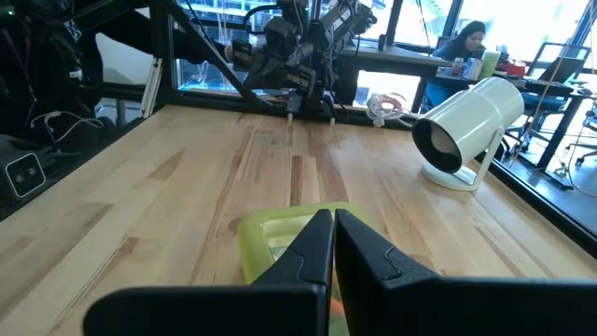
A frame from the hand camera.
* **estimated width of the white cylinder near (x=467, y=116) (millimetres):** 120
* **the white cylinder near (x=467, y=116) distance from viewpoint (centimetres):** 45.3
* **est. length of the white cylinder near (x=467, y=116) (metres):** 0.197
